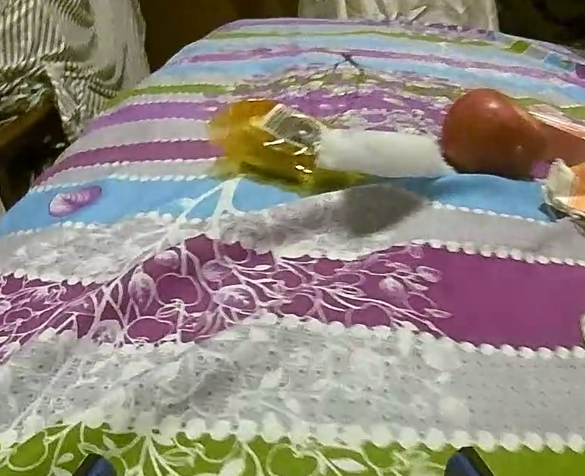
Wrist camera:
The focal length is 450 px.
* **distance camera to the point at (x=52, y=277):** 0.220 meters
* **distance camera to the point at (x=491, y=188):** 0.281 meters
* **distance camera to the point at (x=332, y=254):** 0.218 meters
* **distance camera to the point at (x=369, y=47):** 0.748 meters
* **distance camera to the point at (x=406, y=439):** 0.131 meters
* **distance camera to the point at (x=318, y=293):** 0.191 meters
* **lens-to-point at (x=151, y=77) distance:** 0.635 meters
